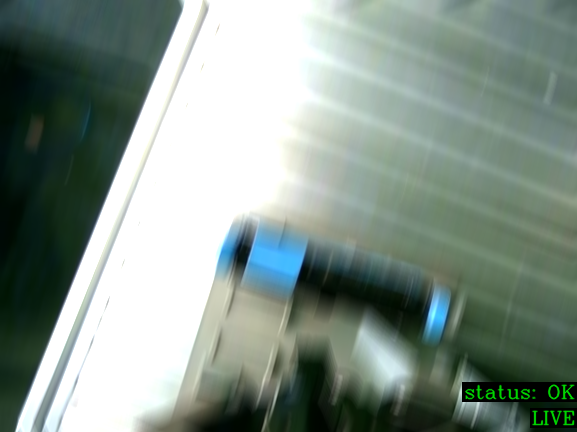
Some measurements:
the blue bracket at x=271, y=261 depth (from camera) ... 17.4cm
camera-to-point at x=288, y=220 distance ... 33.2cm
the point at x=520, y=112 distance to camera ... 33.8cm
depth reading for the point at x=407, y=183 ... 33.6cm
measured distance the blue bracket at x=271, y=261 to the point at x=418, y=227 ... 20.8cm
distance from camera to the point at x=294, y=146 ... 33.4cm
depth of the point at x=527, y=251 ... 33.8cm
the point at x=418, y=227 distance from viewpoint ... 33.5cm
